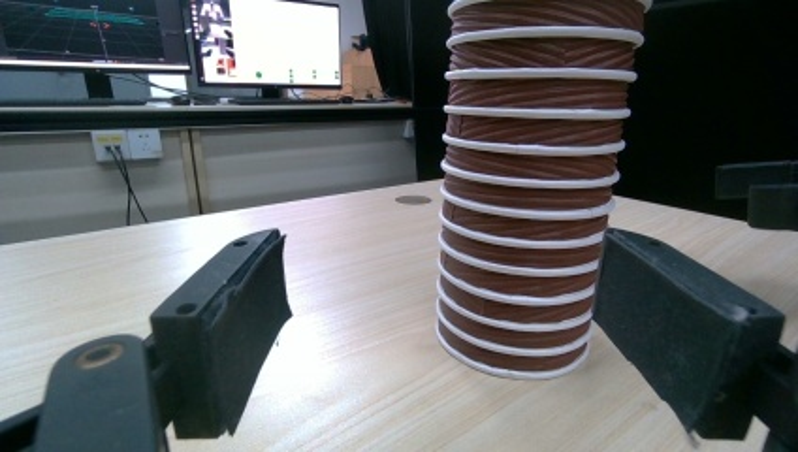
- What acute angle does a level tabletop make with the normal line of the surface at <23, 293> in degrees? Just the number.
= 90
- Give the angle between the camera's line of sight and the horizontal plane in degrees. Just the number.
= 18
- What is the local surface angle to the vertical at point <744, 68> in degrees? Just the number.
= 3
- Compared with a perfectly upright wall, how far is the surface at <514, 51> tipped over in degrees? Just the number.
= 5
